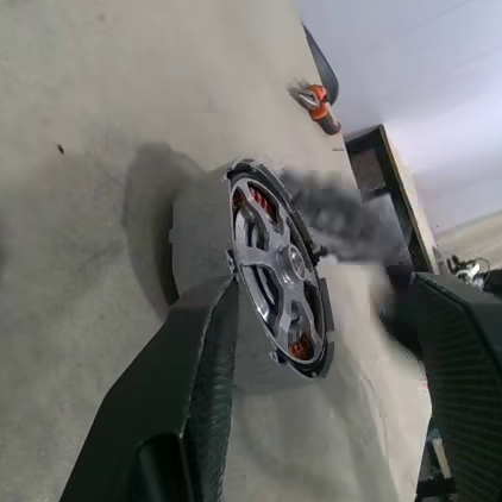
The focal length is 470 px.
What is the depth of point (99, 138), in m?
0.145
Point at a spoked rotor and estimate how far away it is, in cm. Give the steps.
Pixel: (282, 273)
Edges: (238, 177), (316, 360)
Size in the image = sqrt((316 - 238)^2 + (360 - 177)^2) = 199 px
Physical size: about 7.7 cm
Distance from the camera = focal length * physical size / size in the image = 470 * 7.7 / 199 = 18.2 cm
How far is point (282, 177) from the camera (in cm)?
22.8
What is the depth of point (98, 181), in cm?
13.8
